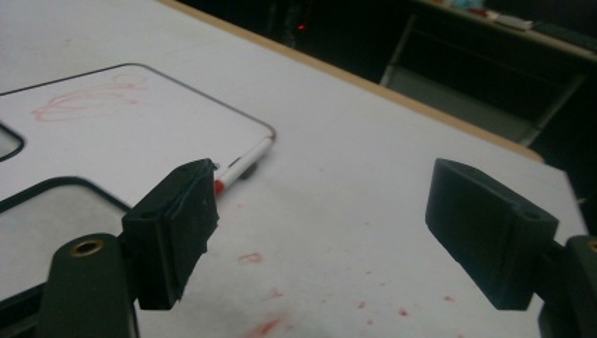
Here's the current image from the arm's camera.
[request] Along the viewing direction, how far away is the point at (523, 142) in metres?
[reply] 1.46 m
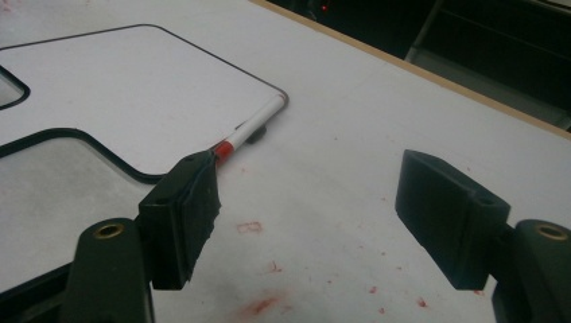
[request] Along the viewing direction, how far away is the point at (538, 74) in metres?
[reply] 1.30 m
